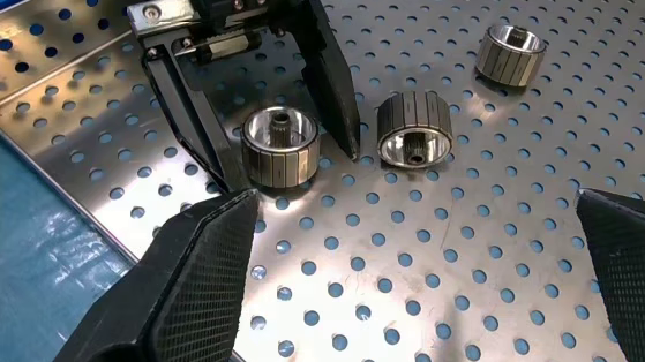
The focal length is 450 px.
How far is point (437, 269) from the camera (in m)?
0.203
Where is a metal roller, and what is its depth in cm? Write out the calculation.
Position in the image: (413, 120)
Edge pixels: (377, 130), (450, 130)
Apparent size = 450 − 377 = 73 px
Actual size ≈ 3.3 cm
Distance from the camera = focal length × actual size / apparent size = 450 × 3.3 / 73 = 20.3 cm
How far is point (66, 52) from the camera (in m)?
0.234
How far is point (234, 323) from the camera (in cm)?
8.6
